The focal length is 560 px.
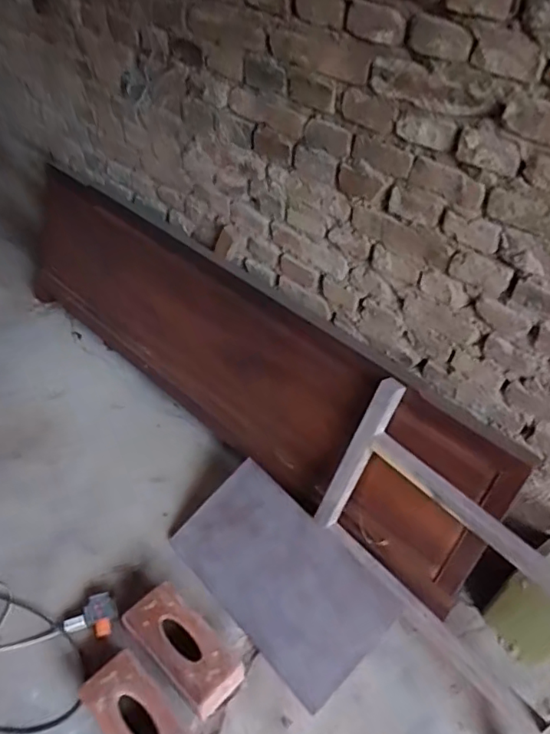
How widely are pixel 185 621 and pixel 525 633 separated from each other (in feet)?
2.50

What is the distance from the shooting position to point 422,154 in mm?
1055

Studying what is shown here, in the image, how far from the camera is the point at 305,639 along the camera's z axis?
1269mm

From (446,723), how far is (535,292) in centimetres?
90.2

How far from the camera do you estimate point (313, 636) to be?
126.7 cm

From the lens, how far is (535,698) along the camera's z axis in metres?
1.25

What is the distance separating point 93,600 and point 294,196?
1.05m

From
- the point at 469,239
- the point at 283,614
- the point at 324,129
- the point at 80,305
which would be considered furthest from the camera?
the point at 80,305

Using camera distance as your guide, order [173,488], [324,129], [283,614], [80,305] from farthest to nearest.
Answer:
[80,305]
[173,488]
[283,614]
[324,129]

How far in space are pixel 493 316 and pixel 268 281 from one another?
0.63m

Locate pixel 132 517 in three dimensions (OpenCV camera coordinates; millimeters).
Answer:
(-390, 412, 1527)

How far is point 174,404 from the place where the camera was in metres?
1.82

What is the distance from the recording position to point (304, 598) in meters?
1.31

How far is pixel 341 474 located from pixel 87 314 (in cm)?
120.1

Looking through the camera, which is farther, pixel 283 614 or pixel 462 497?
pixel 283 614

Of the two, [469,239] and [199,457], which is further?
[199,457]

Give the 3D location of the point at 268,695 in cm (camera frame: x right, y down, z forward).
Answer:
(-1.4, 71.6, 121.0)

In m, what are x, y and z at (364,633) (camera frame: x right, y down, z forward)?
(0.199, 0.590, 1.238)

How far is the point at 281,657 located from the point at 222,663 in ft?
0.58

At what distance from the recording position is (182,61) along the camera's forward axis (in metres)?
1.35

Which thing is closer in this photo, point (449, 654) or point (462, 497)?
point (462, 497)

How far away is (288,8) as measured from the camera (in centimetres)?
109.9

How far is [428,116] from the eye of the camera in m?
1.01
